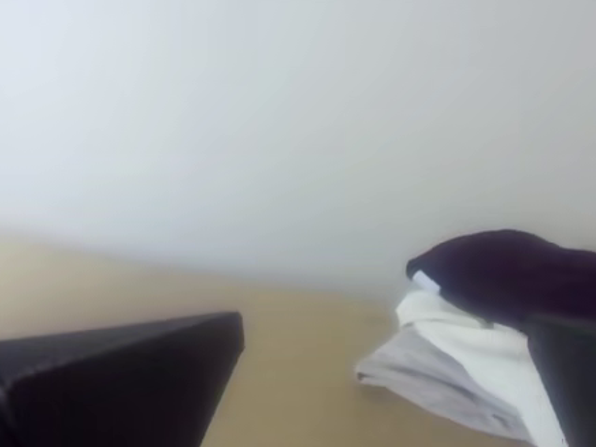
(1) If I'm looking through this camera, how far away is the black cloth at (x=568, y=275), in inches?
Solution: 14.0
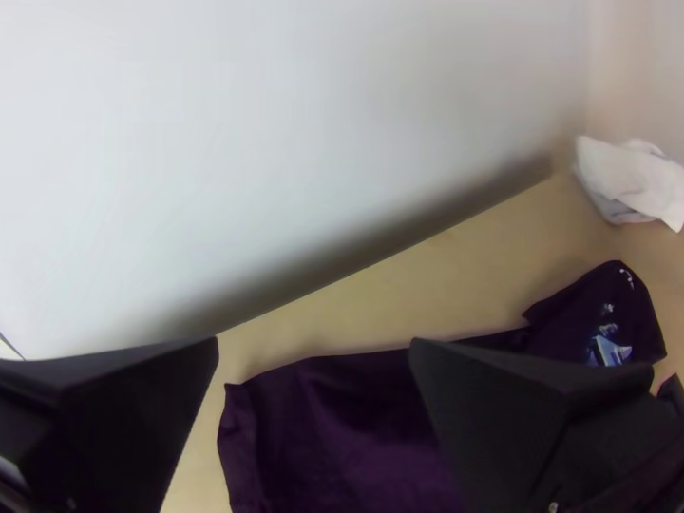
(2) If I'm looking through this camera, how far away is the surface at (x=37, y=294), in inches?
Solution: 18.3
